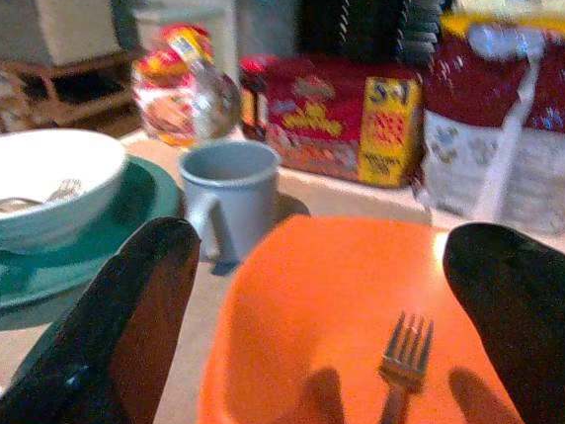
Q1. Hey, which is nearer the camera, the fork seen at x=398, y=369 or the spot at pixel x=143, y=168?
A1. the fork seen at x=398, y=369

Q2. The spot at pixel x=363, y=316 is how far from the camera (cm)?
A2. approximately 25.3 cm

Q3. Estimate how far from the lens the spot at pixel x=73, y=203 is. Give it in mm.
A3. approximately 289 mm

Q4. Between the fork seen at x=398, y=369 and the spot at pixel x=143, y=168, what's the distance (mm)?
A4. approximately 311 mm

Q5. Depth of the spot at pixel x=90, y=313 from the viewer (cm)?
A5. approximately 6.6 cm

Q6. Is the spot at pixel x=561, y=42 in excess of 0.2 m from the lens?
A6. yep

